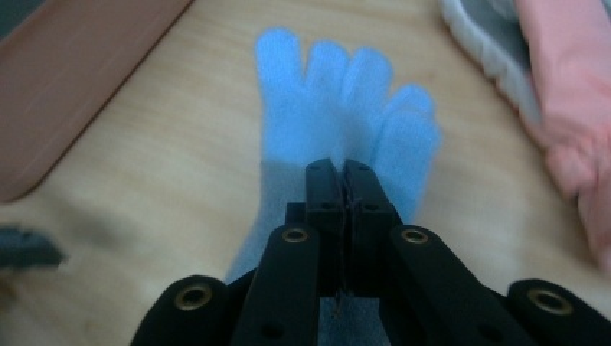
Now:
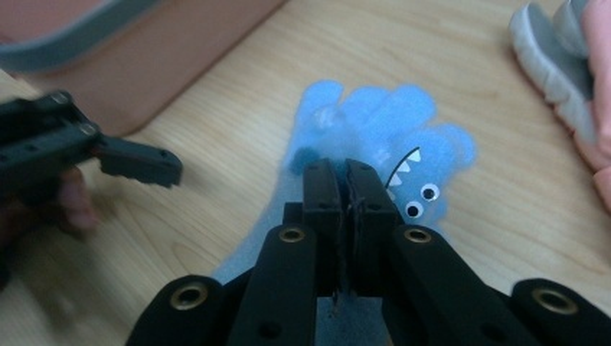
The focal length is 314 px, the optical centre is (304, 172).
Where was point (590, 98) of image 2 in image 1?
[527, 69]
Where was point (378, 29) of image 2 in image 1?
[296, 19]
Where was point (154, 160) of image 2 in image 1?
[15, 248]
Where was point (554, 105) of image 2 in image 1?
[494, 80]
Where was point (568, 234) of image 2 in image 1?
[526, 227]
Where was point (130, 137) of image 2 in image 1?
[26, 199]
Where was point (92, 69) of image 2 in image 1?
out of view
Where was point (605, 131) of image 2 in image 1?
[548, 107]
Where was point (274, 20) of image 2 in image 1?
[180, 28]
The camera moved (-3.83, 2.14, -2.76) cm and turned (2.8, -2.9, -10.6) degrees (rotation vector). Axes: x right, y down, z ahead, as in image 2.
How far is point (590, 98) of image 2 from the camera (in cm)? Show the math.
Same point in image 1: (527, 69)
Lens distortion: small
Without the rotation = (527, 69) rotated by (-2.8, 2.9, 10.6) degrees = (563, 127)
Disparity in y = 127 - 98 = 29 px
Pixels from centre = 127 - 172 = -45 px
Depth = (focal length × move down - pixels from centre × move ahead) / disparity = (314 × 2.14 - (-45) × (-2.76)) / 29 = (671.96 - 124.2) / 29 = 547.76 / 29 = 18.9 cm
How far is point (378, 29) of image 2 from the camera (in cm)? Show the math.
Same point in image 1: (296, 19)
Lens distortion: small
Without the rotation = (296, 19) rotated by (-2.8, 2.9, 10.6) degrees = (338, 40)
Disparity in x = 338 - 378 = -40 px
Pixels from centre = 338 - 304 = 34 px
Depth = (focal length × move right - pixels from centre × move ahead) / disparity = (314 × (-3.83) - 34 × (-2.76)) / (-40) = (-1202.62 - (-93.84)) / (-40) = -1108.78 / (-40) = 27.7 cm
